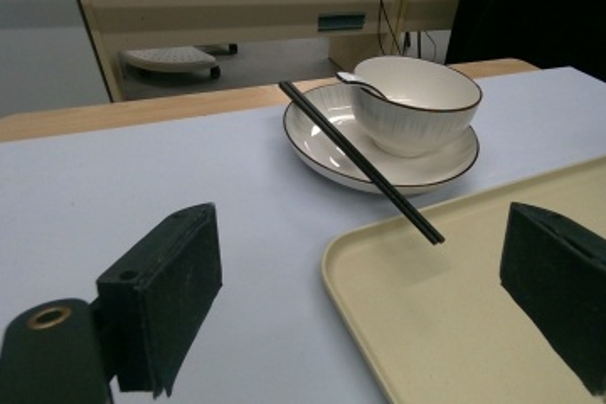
<question>the white spoon or the white plate nearer to camera</question>
<answer>The white spoon is nearer the lens.</answer>
<question>How far should the jaws open to grab the white bowl at pixel (x=416, y=122)?</question>
<answer>It measures about 9.8cm.</answer>
